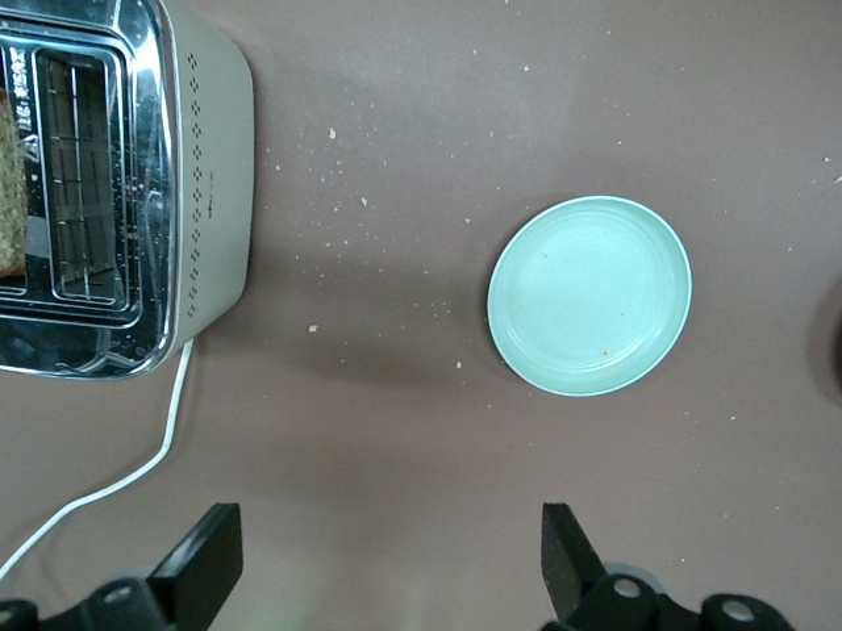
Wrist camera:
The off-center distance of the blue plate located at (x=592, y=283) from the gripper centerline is 17.4 cm to the right.
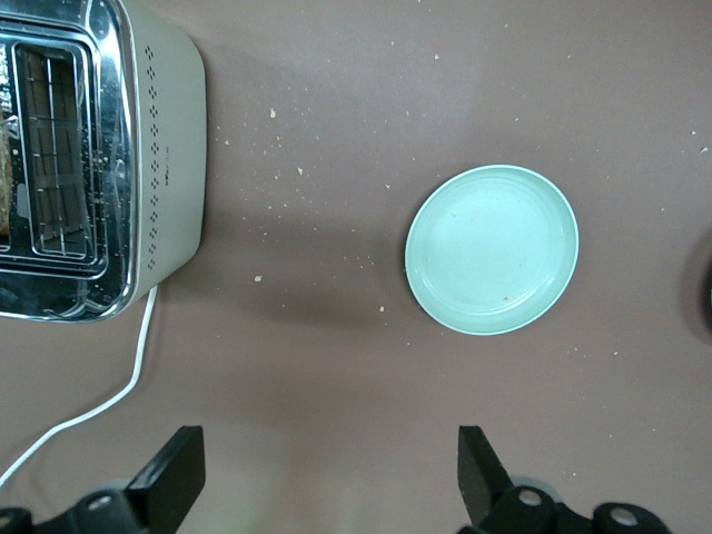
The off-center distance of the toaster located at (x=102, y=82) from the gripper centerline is 15.5 cm to the left.
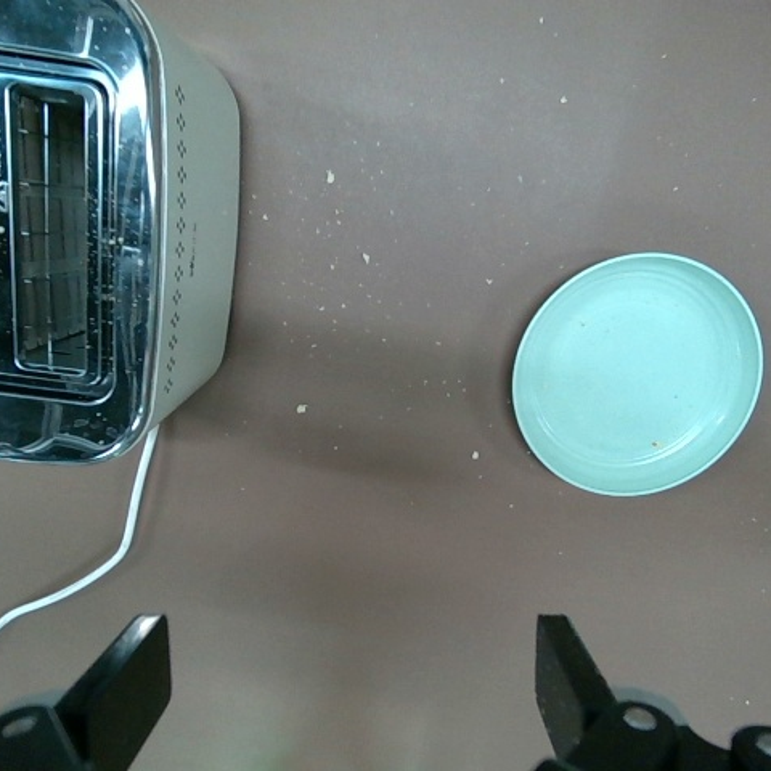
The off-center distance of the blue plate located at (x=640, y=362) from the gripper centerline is 20.9 cm to the right.
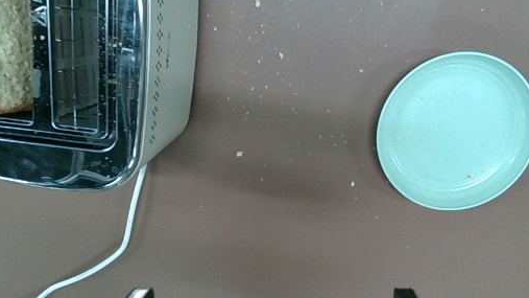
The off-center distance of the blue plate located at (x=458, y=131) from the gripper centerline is 20.8 cm to the right.
